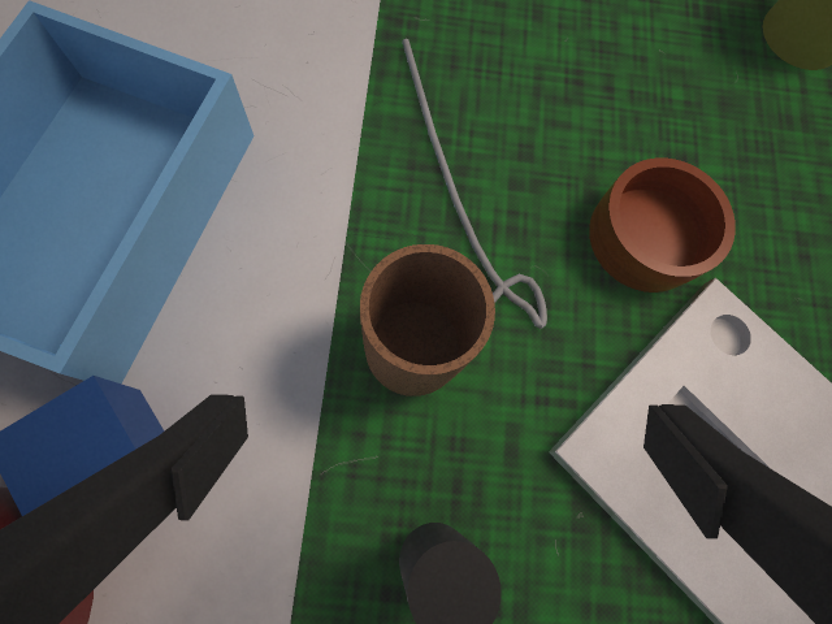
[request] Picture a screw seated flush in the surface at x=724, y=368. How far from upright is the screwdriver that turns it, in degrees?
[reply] 0
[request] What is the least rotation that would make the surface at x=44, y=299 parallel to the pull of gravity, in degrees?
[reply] 90
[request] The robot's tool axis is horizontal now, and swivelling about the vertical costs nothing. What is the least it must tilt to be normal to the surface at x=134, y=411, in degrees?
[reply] 0
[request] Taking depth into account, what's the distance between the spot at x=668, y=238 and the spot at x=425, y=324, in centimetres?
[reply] 13
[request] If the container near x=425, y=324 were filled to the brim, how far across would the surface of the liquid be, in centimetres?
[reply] 4
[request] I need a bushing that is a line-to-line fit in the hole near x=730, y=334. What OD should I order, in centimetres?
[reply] 2
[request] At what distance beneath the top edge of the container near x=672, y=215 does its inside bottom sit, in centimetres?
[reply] 2
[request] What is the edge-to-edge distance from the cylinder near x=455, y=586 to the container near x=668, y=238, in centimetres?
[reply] 13
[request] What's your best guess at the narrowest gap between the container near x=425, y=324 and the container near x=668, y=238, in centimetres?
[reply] 8
